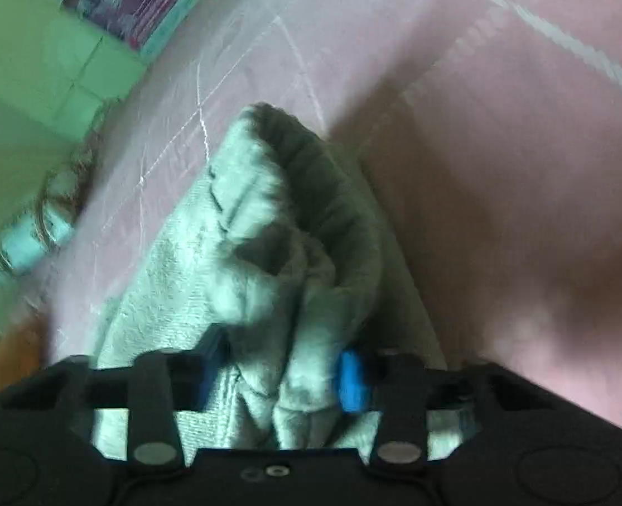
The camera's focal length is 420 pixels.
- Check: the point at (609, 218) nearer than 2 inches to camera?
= no
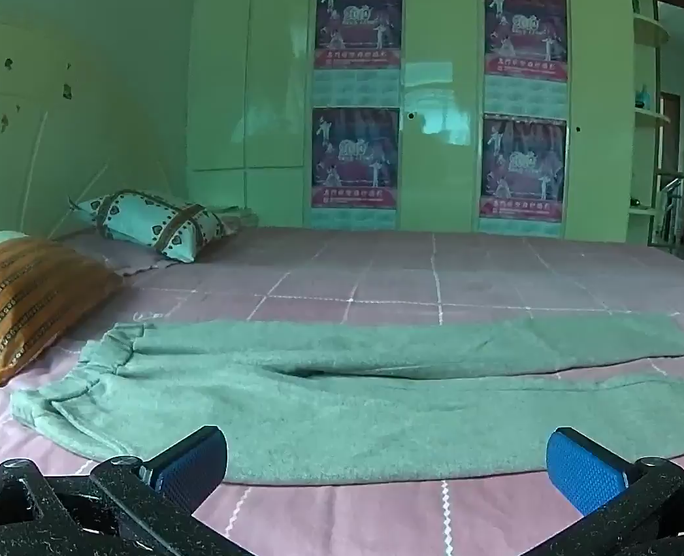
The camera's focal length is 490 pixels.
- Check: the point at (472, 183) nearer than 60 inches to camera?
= no
